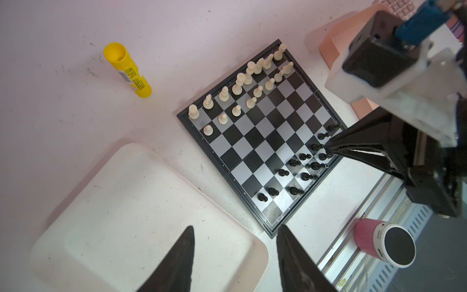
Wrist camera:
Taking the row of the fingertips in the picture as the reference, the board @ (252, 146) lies above it.
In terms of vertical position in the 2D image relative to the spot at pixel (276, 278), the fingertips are further up.
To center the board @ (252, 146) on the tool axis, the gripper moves 0.034 m to the right and 0.045 m down.
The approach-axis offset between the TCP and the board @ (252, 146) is 0.193 m.
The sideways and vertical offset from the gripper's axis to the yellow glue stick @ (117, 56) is 0.140 m to the left and 0.088 m up.
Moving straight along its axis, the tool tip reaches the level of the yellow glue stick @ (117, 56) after 0.163 m.
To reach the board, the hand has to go right.
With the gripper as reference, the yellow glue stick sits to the left.
